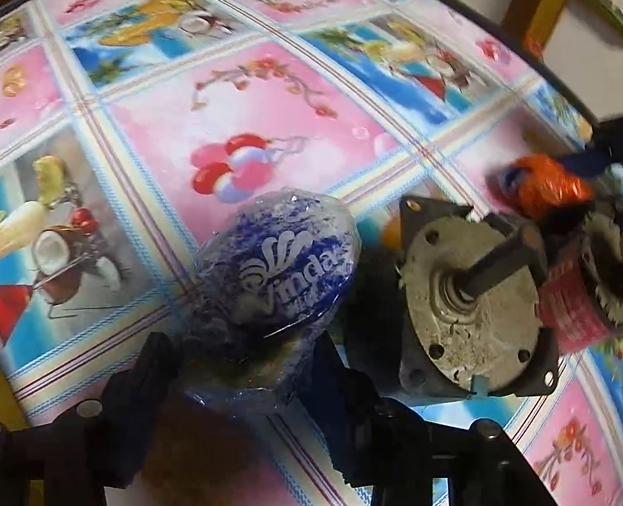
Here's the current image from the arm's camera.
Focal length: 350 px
Is it the spot at (77, 124) or the blue-and-white tissue pack that's farther from the camera? Answer "None" if you can't see it.
spot at (77, 124)
Estimate the distance from the camera to the spot at (434, 96). In meters, please. Just the number.
0.226
How long would a straight line from the patterned tablecloth at (255, 103) to the spot at (425, 405) be, in meters? Just the number. Answer "None" if you can't see it.
0.179
Report the point-to-point distance between the spot at (148, 466) and the spot at (382, 143). In meters, please. Just the number.
0.193
